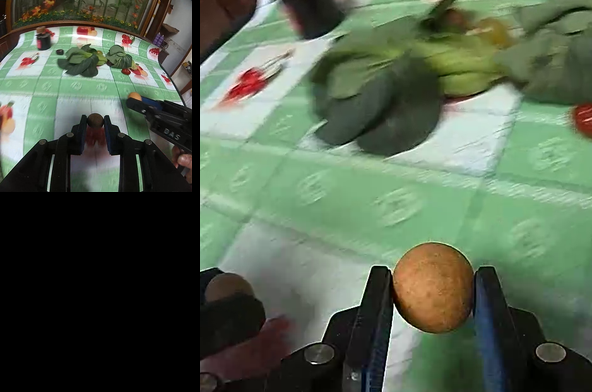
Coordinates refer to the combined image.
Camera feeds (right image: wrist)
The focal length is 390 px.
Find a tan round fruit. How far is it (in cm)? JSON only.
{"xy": [433, 288], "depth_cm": 10.7}
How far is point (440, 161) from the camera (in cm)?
20.9
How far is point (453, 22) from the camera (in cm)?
24.6
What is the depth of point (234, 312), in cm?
12.6
